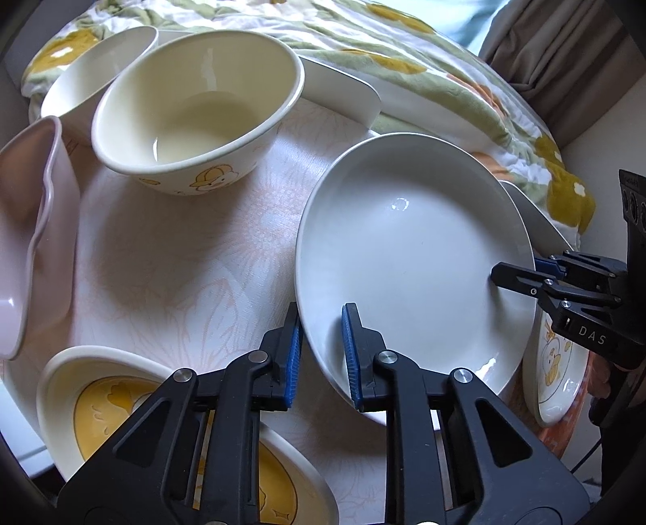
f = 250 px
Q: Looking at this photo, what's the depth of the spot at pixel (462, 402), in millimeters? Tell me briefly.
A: 52mm, roughly.
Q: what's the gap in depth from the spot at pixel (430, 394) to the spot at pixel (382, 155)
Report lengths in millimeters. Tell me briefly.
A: 76mm.
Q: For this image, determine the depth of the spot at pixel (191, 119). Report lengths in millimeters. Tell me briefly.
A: Estimated at 140mm.
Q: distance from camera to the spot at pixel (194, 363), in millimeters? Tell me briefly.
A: Somewhere near 111mm.
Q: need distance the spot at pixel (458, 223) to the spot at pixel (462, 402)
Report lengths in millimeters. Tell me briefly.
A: About 139mm, straight-line.
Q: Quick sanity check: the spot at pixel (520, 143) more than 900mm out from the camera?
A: nope
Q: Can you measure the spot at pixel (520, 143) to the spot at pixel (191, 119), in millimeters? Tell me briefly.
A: Roughly 819mm in a straight line.
